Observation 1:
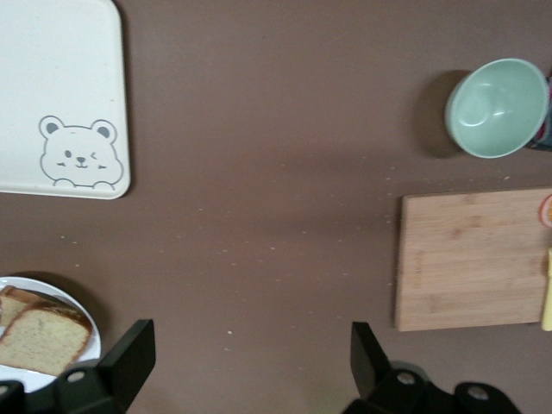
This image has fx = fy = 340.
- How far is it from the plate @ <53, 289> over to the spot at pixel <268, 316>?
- 34.1 centimeters
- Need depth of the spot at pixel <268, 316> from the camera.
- 56.2 centimeters
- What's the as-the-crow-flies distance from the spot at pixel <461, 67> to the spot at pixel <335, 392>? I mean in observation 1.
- 57.8 centimeters
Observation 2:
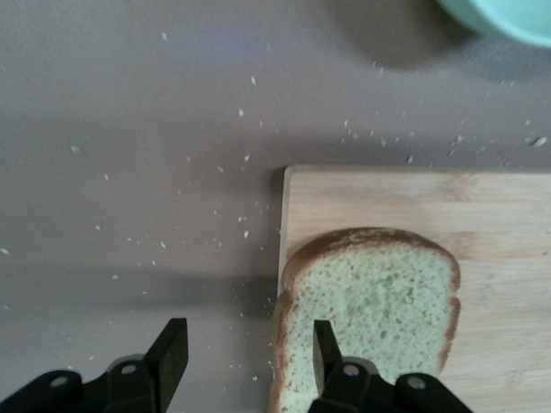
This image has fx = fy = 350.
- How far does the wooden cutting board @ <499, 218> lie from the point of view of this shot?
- 20.6 centimeters
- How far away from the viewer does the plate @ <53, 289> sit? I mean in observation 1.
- 51.0 centimeters
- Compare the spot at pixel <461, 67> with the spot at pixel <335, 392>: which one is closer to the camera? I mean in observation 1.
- the spot at pixel <461, 67>
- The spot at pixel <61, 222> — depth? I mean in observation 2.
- 18.7 centimeters
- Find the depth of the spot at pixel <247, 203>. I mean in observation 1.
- 50.0 centimeters
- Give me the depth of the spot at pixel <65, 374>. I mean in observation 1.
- 10.5 centimeters
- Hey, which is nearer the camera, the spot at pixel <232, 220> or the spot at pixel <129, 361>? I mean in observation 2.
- the spot at pixel <129, 361>
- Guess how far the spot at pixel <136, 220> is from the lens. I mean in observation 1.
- 50.6 centimeters
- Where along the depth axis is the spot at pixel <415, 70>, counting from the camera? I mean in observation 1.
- 44.8 centimeters
